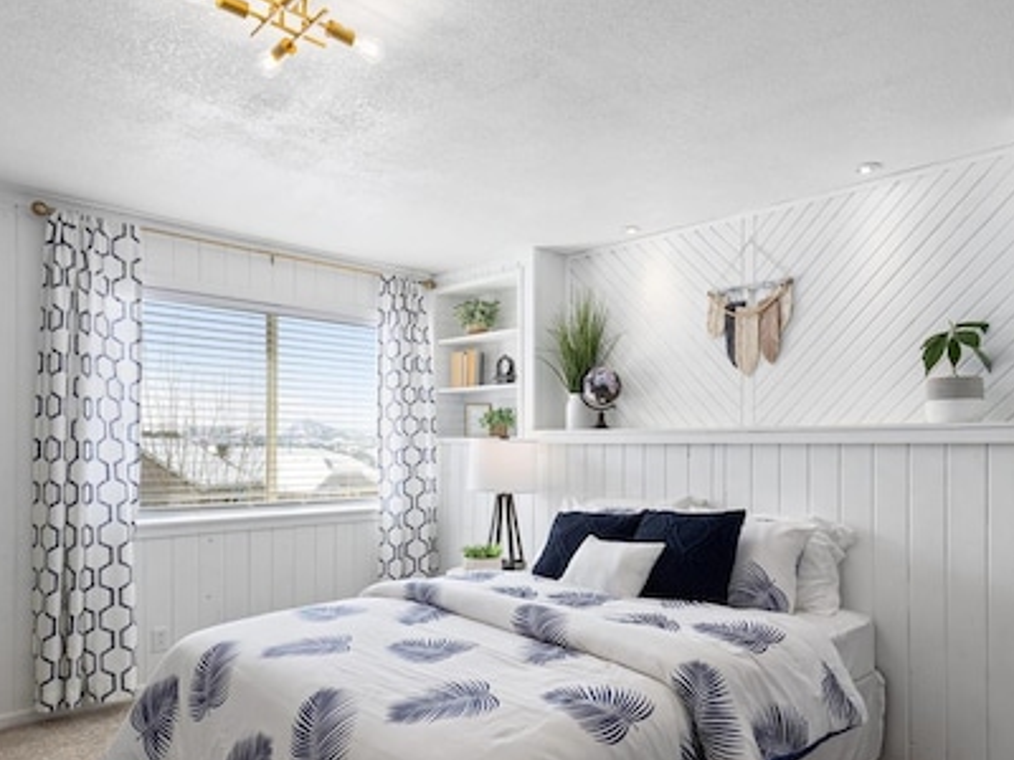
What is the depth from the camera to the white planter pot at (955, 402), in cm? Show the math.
Edges: (925, 402), (986, 402)
True span across the view: about 22.1 cm
Apparent span = 986 - 925 = 61 px
Focal length: about 770 px
Distance = focal length * true span / apparent span = 770 * 22.1 / 61 = 279.0 cm
